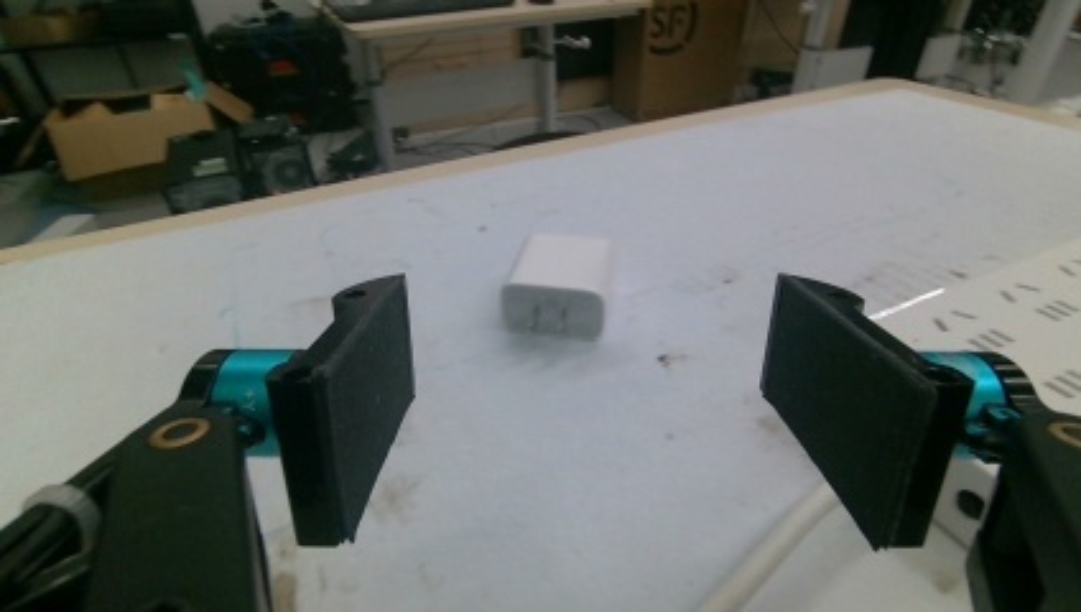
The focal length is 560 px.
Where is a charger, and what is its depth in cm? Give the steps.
Position in the image: (557, 286)
Endpoints: (507, 281), (609, 289)
Span in the image = √((609 - 507)² + (289 - 281)²) = 102 px
True span ≈ 4.5 cm
Distance from the camera = focal length · true span / span in the image = 560 · 4.5 / 102 = 24.7 cm
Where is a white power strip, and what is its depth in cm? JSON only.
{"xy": [1008, 312], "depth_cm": 21.7}
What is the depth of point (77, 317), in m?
0.28
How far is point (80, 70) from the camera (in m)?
2.38
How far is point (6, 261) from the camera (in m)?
0.33
